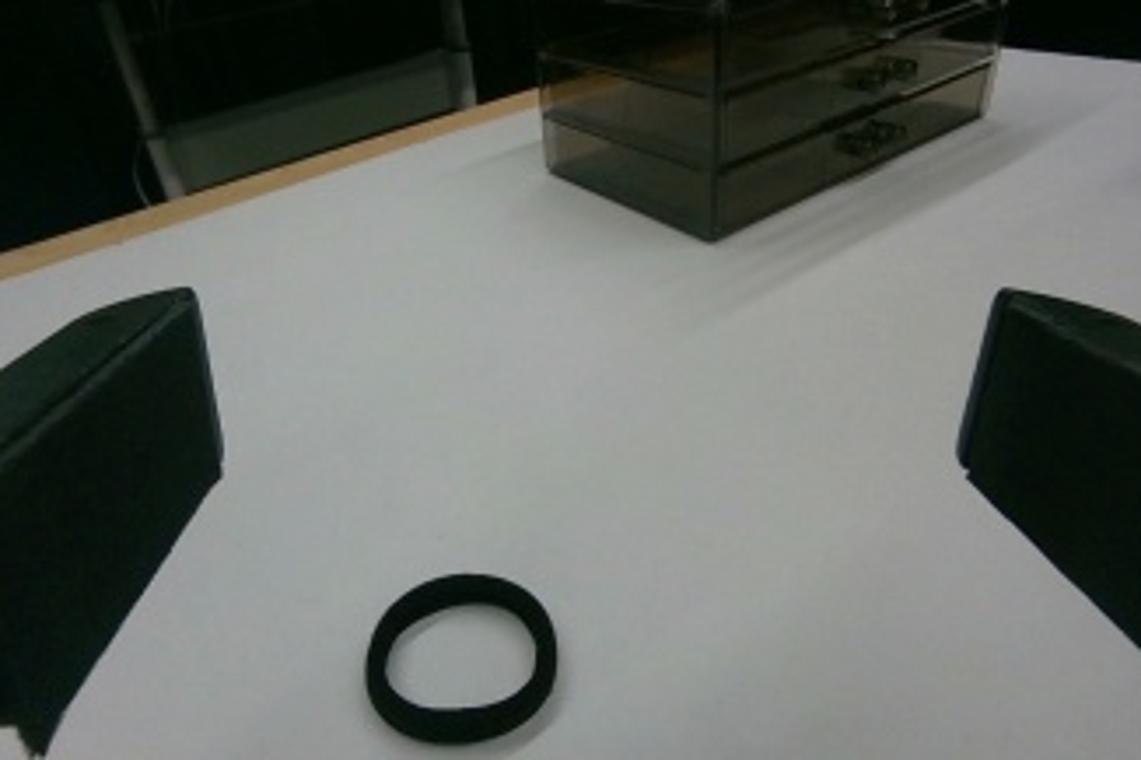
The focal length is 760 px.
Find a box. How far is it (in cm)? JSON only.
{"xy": [761, 64], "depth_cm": 33.0}
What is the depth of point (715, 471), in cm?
23.4
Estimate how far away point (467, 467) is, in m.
0.247
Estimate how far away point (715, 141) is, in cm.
33.2
